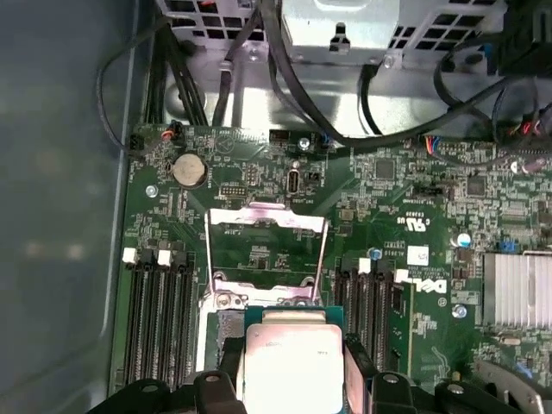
Query: Depth to the surface at (x=16, y=378), please. Give it in millimeters. Reply in plain English.
Result: The camera depth at the surface at (x=16, y=378) is 136mm.
Query: Depth to the cpu cover at (x=263, y=213), please. Give it in millimeters. Reply in plain English.
Result: The camera depth at the cpu cover at (x=263, y=213) is 214mm.
Query: Depth to the surface at (x=84, y=268), please. Give it in millimeters. Reply in plain English.
Result: The camera depth at the surface at (x=84, y=268) is 180mm.
Query: Depth to the surface at (x=144, y=117), please. Give it in millimeters. Reply in plain English.
Result: The camera depth at the surface at (x=144, y=117) is 233mm.
